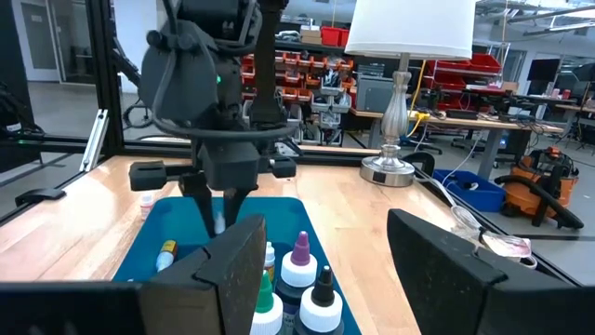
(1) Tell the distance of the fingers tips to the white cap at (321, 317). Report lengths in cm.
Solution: about 11.0 centimeters
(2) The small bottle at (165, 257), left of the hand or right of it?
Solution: left
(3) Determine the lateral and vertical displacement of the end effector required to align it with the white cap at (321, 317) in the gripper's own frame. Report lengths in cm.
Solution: right by 0.4 centimeters, then down by 9.8 centimeters
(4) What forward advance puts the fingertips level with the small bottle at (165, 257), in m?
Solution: about 0.195 meters
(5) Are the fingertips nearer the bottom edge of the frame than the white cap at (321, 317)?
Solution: no
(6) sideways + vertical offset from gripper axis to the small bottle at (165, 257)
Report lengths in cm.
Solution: left by 16.5 centimeters, then down by 16.4 centimeters
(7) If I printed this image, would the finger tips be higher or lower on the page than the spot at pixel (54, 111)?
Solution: lower
